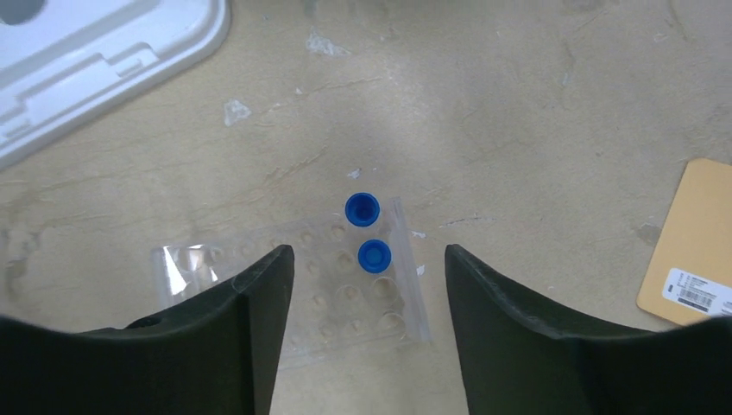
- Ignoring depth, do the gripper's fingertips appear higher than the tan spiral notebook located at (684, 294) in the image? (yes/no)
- Yes.
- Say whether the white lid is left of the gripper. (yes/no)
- Yes.
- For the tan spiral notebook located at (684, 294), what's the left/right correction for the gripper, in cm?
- 18.9 centimetres to the right.
